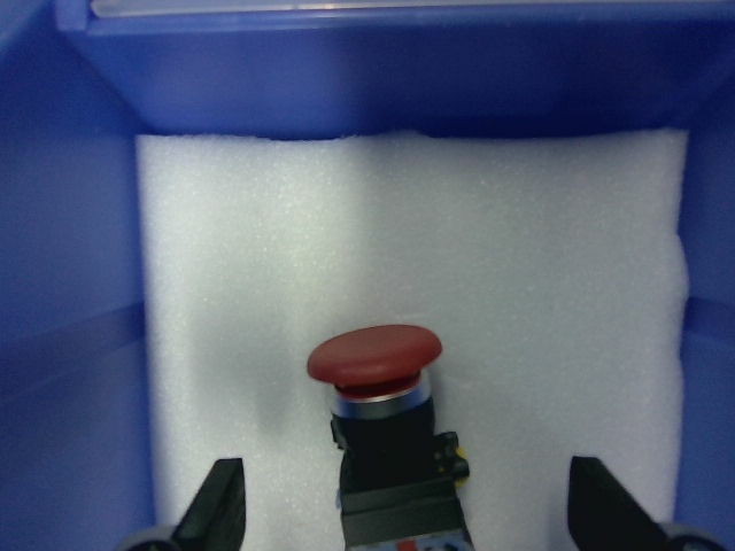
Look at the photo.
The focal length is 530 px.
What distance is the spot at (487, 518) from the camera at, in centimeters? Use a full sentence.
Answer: The distance between the lens and the spot at (487, 518) is 17.6 cm.
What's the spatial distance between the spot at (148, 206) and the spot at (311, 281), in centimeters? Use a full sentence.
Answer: The straight-line distance between the spot at (148, 206) and the spot at (311, 281) is 5.6 cm.
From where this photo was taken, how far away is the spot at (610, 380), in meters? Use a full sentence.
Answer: From where the picture was taken, the spot at (610, 380) is about 0.170 m away.
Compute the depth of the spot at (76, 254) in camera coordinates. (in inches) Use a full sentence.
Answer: From where the picture was taken, the spot at (76, 254) is about 5.4 in away.
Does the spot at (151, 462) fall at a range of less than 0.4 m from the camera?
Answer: yes
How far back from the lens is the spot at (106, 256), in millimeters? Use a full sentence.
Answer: From the lens, the spot at (106, 256) is about 150 mm away.
